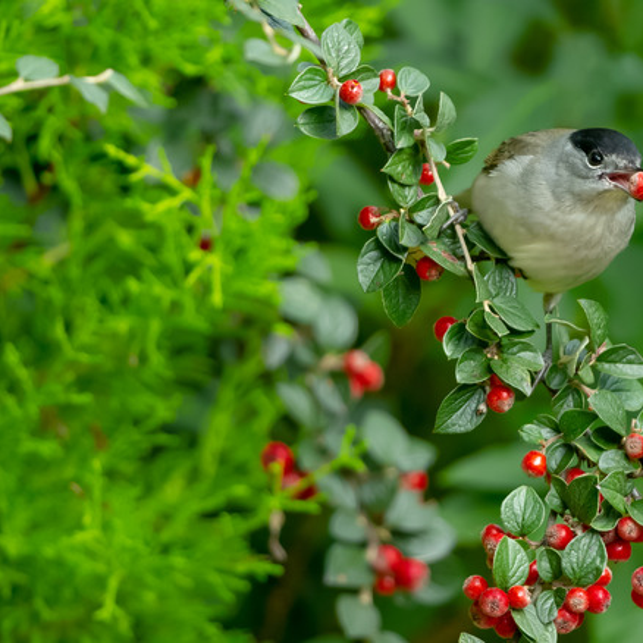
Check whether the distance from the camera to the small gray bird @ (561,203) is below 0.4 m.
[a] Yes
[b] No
[b]
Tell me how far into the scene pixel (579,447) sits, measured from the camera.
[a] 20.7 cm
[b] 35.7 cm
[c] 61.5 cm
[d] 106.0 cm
[c]
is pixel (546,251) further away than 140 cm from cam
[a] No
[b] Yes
[a]
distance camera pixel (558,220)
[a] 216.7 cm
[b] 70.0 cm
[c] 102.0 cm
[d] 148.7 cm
[b]
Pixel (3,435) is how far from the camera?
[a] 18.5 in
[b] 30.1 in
[b]
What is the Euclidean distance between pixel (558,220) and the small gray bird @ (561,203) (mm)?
14 mm
